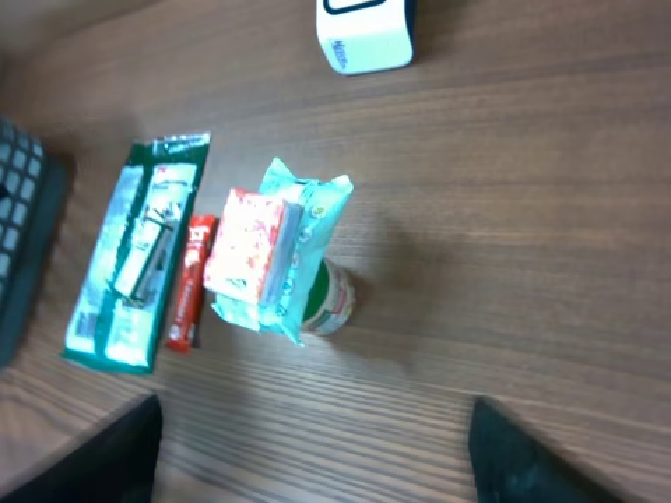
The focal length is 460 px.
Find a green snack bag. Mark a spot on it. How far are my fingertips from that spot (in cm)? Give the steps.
Where the fingertips would meet: pixel (314, 417), depth ≈ 9.5 cm
Green snack bag: pixel (119, 308), depth ≈ 52.1 cm
Forward = object depth - fingertip depth = 52.1 - 9.5 = 42.6 cm
Right of the fingertips ≈ -22.6 cm
Down from the fingertips ≈ 3.1 cm
Distance = sqrt(forward^2 + right^2 + down^2) = sqrt(42.6^2 + (-22.6)^2 + 3.1^2) = 48.3 cm
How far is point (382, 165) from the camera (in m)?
0.434
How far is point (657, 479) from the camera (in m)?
0.280
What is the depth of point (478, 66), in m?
0.417
